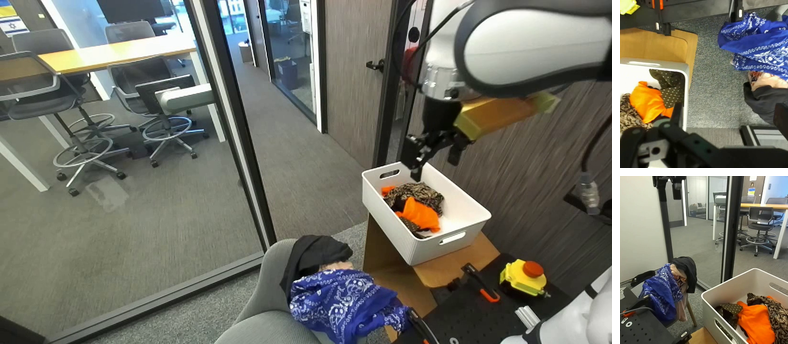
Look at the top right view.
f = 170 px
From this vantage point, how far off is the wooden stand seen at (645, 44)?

~63.4 cm

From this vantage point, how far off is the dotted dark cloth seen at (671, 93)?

~60.2 cm

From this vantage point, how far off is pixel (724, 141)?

~154.7 cm

